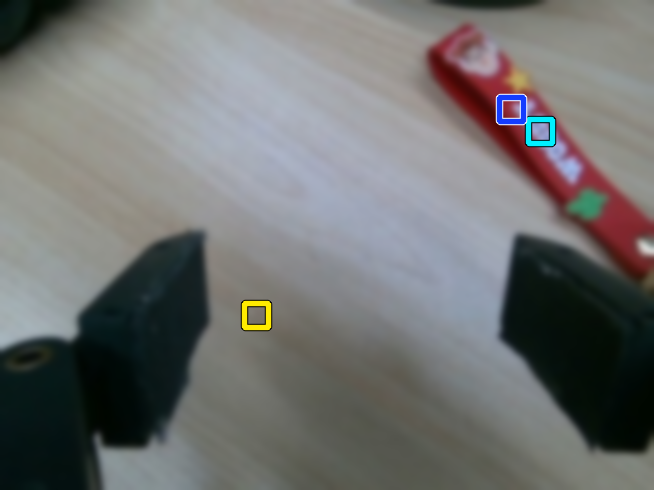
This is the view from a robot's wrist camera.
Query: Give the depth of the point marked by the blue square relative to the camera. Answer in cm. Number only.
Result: 14.7
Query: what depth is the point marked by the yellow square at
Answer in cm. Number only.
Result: 13.1
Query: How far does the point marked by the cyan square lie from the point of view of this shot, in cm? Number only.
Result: 14.8
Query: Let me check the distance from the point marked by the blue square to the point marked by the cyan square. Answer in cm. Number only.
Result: 1.2
